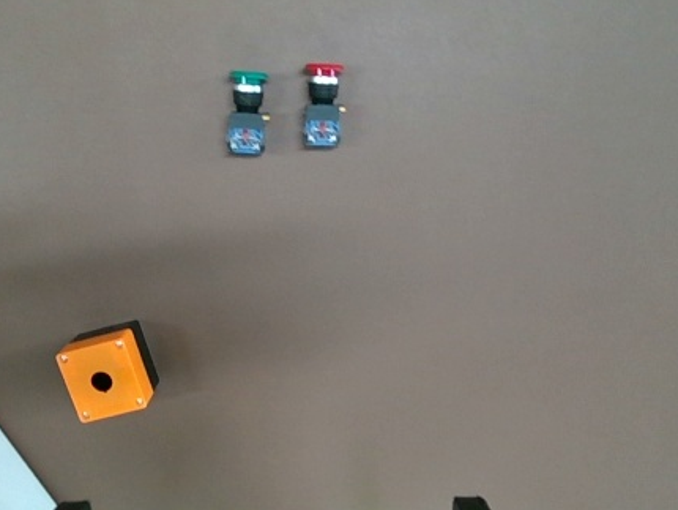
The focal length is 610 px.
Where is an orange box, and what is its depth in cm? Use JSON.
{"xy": [109, 371], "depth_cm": 61.3}
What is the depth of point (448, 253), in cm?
65.6
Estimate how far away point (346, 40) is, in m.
0.597
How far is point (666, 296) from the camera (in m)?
0.676
